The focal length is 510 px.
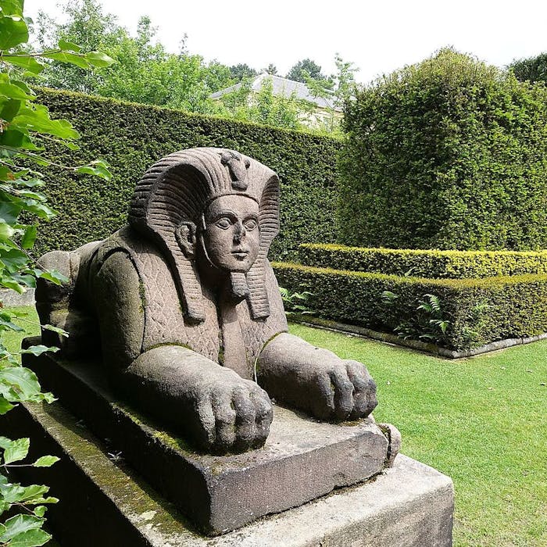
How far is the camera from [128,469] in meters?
2.15

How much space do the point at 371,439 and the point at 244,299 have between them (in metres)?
0.90

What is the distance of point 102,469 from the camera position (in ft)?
7.04

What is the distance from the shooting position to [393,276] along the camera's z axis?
25.3ft

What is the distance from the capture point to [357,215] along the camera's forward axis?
10125 mm

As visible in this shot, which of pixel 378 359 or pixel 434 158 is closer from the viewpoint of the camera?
pixel 378 359

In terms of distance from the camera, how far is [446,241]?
8.48m

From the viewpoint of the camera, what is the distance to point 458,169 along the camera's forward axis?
27.7ft

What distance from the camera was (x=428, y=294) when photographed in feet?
23.0

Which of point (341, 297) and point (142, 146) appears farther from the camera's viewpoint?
point (142, 146)

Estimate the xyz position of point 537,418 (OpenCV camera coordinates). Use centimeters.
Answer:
(232, 127, 451)

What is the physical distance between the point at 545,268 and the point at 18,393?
9.49 meters

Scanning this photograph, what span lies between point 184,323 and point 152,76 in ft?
59.6

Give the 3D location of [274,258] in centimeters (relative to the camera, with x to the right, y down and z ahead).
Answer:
(3, -36, 1224)

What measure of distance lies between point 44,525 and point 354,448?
5.94ft

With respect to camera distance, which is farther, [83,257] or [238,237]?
[83,257]

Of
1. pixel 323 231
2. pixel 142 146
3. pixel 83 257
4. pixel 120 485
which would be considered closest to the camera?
pixel 120 485

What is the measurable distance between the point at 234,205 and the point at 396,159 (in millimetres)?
7542

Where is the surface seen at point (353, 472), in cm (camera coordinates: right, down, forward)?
(33, 81, 208)

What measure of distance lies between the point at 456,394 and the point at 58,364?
151 inches

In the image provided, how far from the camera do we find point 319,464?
6.45 feet

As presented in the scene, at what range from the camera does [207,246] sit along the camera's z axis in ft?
7.77

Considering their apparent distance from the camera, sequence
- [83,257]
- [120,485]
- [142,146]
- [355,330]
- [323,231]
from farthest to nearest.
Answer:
[323,231], [142,146], [355,330], [83,257], [120,485]
